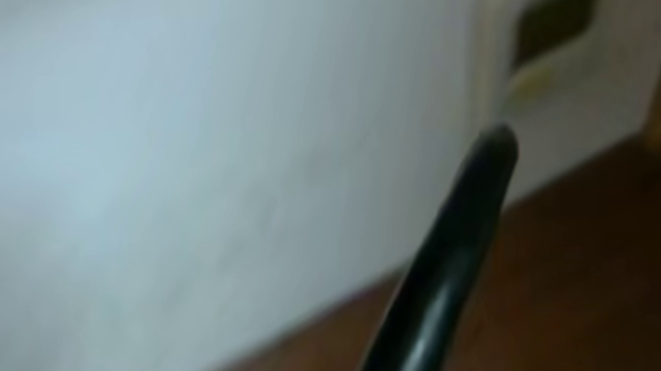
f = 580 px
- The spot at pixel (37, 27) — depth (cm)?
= 28.0
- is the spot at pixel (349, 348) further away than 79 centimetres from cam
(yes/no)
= No.
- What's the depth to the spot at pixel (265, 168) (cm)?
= 41.2
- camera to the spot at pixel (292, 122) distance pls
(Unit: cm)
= 39.8
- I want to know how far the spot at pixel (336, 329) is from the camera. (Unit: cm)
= 53.7
